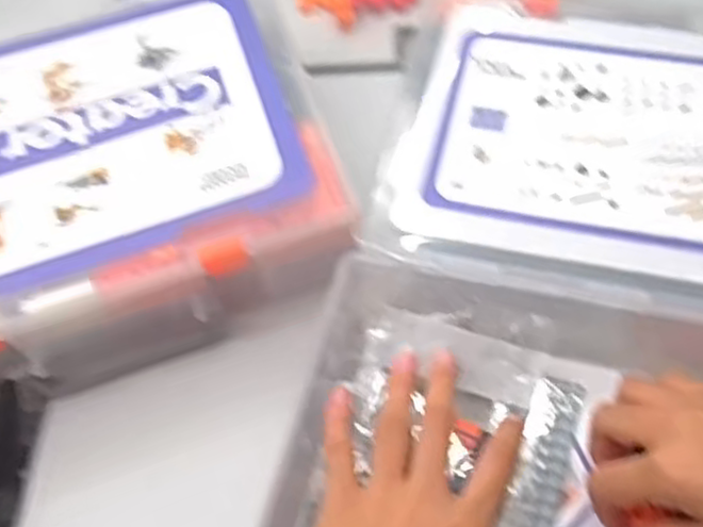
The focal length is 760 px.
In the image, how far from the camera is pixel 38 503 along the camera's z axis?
44.5cm

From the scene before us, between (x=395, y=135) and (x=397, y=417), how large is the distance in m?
0.186

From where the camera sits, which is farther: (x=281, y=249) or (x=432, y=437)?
(x=281, y=249)

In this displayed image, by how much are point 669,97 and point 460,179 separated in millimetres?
154

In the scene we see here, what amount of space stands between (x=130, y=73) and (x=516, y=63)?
0.843ft

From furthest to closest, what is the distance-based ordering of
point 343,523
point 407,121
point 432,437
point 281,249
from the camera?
point 407,121 → point 281,249 → point 432,437 → point 343,523

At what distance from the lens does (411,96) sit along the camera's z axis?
500 millimetres

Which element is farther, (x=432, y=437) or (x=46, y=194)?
(x=46, y=194)

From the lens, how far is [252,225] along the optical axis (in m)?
0.437

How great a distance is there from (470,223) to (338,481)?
16.4 centimetres

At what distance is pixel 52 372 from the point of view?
0.465 meters

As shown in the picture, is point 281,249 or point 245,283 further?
point 245,283

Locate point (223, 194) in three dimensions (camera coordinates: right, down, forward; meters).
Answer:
(-0.074, -0.042, 0.449)

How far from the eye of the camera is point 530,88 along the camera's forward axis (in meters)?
0.495

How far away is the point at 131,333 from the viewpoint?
1.528 ft

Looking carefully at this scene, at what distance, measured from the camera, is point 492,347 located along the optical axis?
16.69 inches

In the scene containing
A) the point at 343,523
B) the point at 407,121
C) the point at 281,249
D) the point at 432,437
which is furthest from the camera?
the point at 407,121

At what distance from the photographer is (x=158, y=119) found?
475mm

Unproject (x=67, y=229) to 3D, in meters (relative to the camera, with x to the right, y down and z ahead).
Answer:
(-0.159, -0.021, 0.444)

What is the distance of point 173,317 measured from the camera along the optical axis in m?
0.465

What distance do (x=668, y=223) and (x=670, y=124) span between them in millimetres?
76

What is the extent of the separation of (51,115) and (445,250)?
0.853ft

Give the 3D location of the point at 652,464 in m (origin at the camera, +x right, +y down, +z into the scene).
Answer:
(0.138, 0.091, 0.348)
